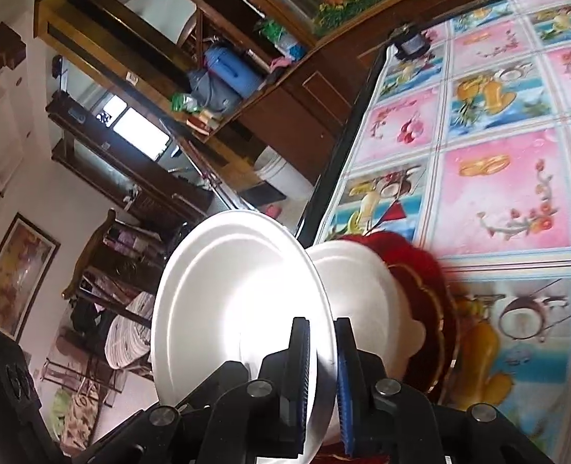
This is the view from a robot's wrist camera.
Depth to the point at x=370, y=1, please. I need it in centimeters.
103.0
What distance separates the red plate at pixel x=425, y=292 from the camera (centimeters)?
19.0
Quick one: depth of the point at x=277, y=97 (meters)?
1.487
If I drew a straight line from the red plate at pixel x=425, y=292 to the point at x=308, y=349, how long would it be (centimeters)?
12.4
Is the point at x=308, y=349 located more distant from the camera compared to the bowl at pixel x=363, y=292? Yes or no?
No
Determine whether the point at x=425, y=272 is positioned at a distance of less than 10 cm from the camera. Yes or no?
No
